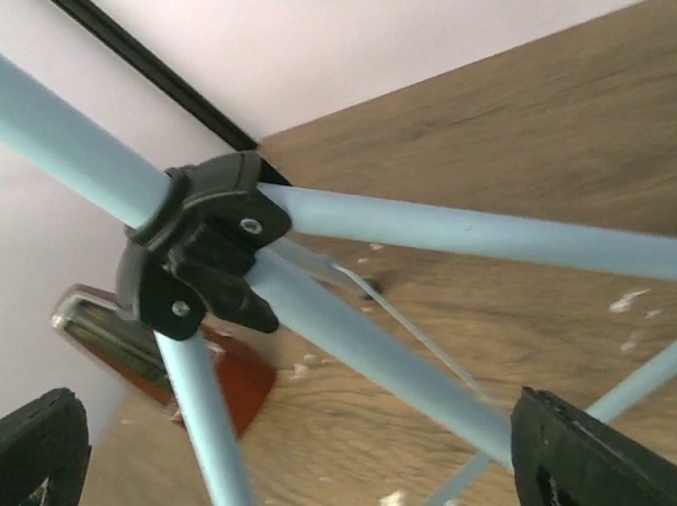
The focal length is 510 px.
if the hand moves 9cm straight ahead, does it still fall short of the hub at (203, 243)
No.
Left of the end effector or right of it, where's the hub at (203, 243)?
Left.
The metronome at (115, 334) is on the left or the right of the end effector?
Left.
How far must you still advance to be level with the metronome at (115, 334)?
~29.3cm.
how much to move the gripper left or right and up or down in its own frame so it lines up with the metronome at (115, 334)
Left: 15.9cm, then down: 19.4cm.
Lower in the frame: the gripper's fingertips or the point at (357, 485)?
The point at (357, 485).
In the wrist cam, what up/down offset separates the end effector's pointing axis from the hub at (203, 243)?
Up: 1.0cm.
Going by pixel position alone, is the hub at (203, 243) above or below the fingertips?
Above.
